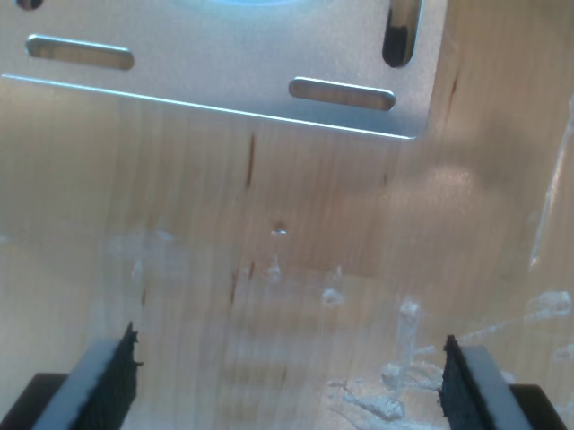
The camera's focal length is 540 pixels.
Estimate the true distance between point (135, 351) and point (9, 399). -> 4.4 centimetres
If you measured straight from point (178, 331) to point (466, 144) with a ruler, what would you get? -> 10.4 centimetres
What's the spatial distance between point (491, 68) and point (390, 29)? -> 3.2 centimetres
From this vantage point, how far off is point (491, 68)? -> 16.1 centimetres
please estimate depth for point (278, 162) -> 16.4 centimetres
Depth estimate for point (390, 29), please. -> 15.6 centimetres
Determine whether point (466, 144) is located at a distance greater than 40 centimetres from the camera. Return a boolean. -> false
